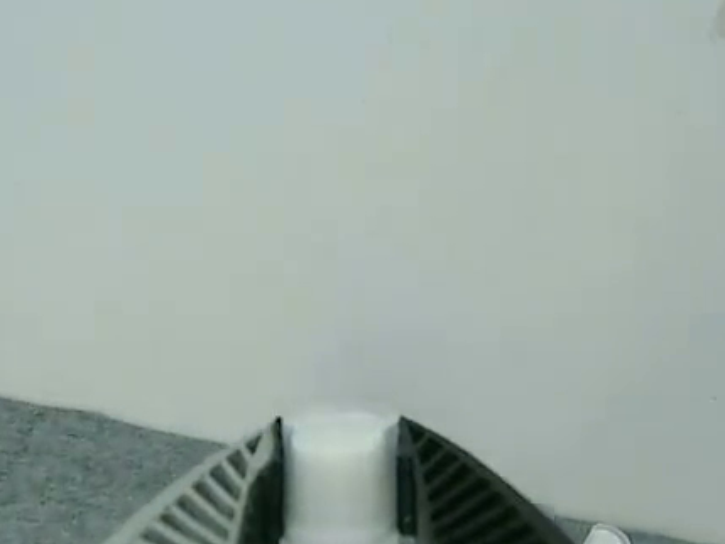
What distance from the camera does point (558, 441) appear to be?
51.0cm

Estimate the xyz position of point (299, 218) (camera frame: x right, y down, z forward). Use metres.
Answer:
(-0.036, -0.031, 0.445)

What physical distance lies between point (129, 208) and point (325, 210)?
11.1 cm

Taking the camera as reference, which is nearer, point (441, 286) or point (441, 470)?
point (441, 470)

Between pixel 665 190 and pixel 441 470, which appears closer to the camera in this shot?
pixel 441 470

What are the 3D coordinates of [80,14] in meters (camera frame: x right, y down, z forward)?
(-0.140, -0.128, 0.396)

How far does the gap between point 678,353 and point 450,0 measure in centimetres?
26.1

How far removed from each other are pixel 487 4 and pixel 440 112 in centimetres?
5.8

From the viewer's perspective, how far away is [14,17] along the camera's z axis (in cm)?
39.8

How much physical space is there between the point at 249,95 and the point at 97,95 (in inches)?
3.14

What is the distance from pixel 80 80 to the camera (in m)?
0.412

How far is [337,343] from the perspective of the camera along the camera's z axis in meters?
0.479

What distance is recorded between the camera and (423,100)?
412mm

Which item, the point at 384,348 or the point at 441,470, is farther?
the point at 384,348

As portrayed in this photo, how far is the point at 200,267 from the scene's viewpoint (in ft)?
1.501

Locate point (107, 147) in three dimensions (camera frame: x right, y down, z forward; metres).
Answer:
(-0.139, -0.067, 0.428)

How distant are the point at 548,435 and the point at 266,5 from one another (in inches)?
12.62

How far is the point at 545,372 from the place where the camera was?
1.606ft

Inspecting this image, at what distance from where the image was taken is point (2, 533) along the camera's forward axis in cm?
37.4

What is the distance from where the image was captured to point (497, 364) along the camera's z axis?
488mm

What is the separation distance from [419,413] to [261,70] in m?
0.237
